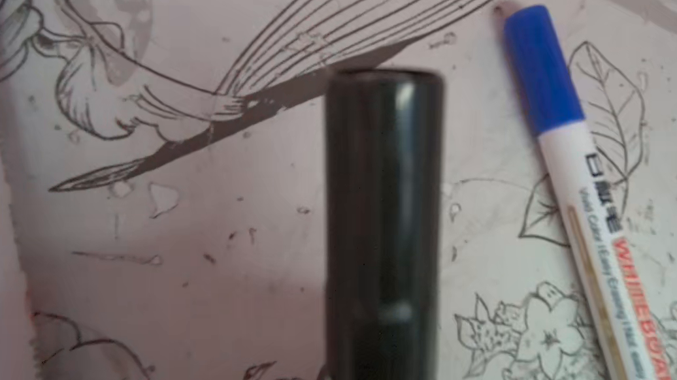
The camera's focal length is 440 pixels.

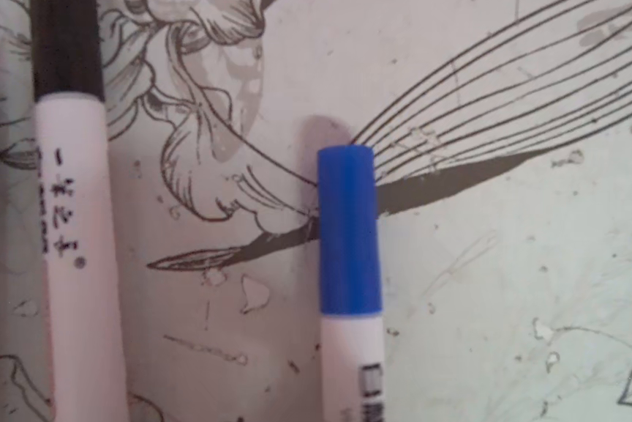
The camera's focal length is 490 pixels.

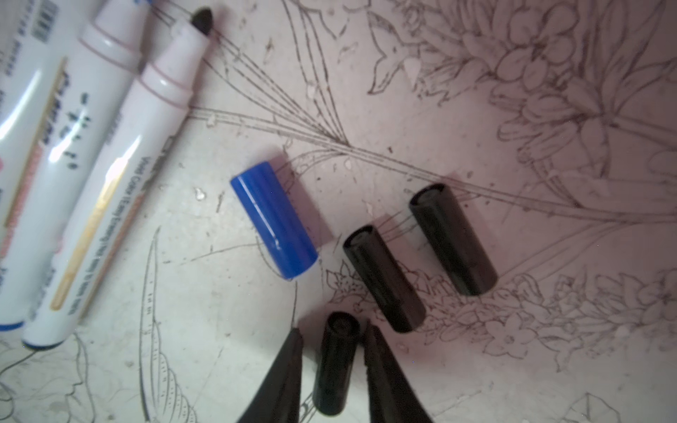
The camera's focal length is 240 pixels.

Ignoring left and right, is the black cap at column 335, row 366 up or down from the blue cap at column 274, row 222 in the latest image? down
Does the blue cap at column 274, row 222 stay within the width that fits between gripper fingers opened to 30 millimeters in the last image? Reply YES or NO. YES
